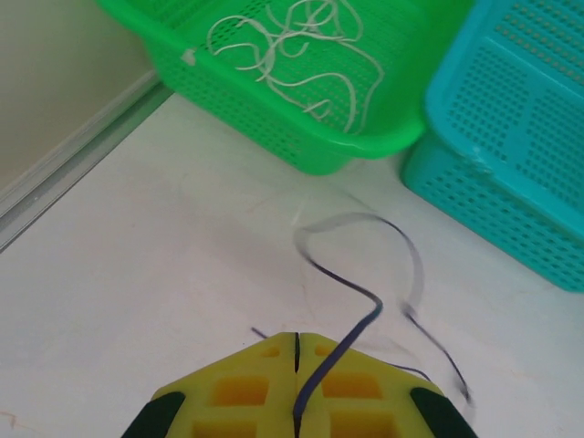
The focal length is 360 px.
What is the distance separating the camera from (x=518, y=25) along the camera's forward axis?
43.3 centimetres

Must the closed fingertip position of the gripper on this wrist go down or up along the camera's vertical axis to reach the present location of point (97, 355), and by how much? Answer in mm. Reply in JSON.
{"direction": "down", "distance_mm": 54}

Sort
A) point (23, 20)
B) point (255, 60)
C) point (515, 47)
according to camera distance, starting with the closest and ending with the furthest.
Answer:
point (23, 20), point (255, 60), point (515, 47)

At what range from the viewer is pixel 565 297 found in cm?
32.7

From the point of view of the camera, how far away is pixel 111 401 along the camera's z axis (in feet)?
0.727

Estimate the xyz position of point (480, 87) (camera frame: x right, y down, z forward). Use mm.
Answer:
(219, -153, 415)

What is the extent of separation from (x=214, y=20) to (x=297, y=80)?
0.103m

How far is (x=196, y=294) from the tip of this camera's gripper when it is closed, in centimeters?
18.1

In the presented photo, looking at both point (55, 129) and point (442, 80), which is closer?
point (442, 80)

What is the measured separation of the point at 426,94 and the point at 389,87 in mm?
152

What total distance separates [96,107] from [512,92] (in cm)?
45.3

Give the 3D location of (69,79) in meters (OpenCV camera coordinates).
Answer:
(-0.179, -0.111, 0.285)

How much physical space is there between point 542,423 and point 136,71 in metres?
0.447

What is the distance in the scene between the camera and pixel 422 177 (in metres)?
0.301

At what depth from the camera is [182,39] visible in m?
0.228

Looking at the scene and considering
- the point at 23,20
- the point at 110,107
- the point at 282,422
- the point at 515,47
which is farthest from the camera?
the point at 515,47

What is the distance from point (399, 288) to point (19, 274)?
0.278 meters

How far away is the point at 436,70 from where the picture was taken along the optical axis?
24.8 cm

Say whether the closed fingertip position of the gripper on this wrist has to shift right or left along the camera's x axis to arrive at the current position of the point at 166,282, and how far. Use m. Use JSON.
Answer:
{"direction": "left", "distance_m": 0.092}

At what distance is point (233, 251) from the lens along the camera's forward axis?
0.278 meters

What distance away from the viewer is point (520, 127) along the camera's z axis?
403mm

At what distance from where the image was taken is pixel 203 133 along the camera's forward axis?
31.4 cm

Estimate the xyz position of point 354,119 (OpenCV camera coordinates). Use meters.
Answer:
(0.061, -0.096, 0.350)

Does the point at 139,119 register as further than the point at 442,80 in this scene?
Yes

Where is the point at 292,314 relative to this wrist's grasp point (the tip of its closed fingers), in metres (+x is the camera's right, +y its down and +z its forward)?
(-0.002, 0.037, 0.175)

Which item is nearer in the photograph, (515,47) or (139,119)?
(139,119)
